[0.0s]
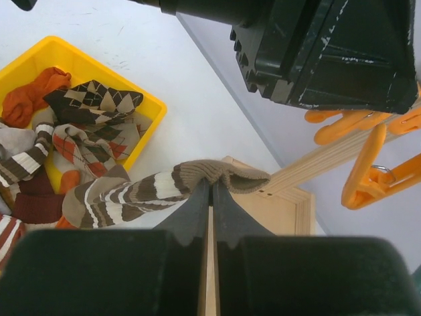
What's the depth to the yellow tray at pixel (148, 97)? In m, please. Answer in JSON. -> {"estimate_m": 0.500}
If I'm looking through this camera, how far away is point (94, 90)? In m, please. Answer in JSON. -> {"estimate_m": 0.483}
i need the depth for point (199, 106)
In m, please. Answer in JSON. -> {"estimate_m": 0.635}
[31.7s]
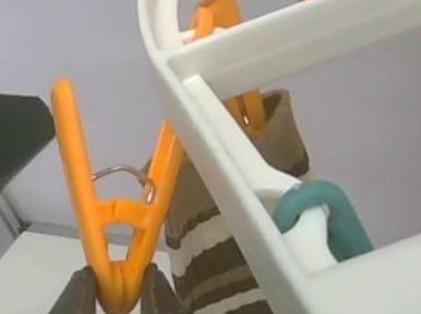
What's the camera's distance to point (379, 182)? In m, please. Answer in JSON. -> {"estimate_m": 0.635}
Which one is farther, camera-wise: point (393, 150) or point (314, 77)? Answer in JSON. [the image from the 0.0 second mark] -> {"estimate": "point (393, 150)"}
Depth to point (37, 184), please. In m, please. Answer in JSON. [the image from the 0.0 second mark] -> {"estimate_m": 0.394}
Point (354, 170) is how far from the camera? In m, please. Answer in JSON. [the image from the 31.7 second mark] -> {"estimate_m": 0.639}
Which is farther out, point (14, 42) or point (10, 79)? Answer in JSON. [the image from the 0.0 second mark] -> {"estimate": "point (14, 42)"}
